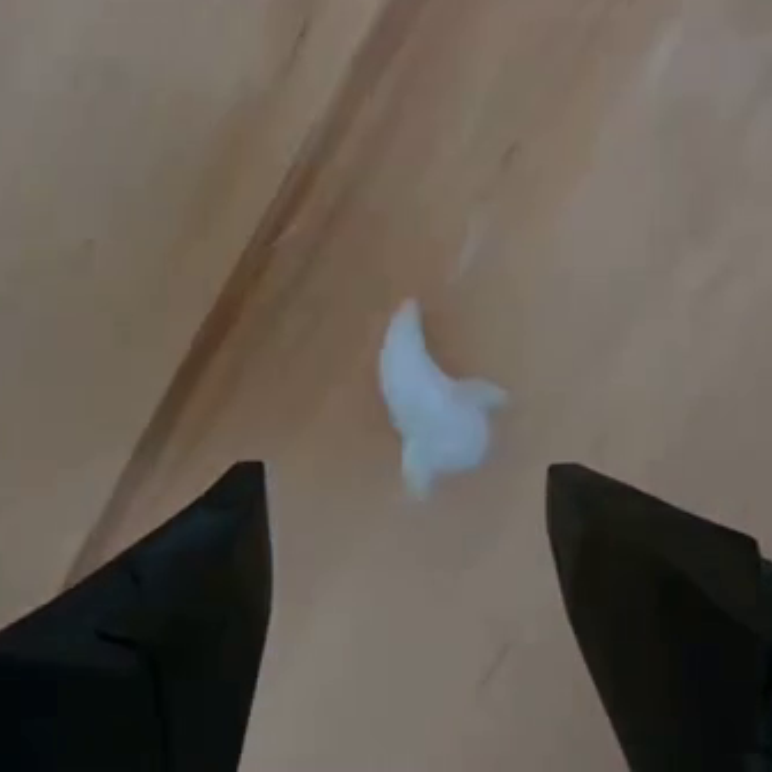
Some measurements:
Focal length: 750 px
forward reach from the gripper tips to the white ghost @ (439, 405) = 0.035 m
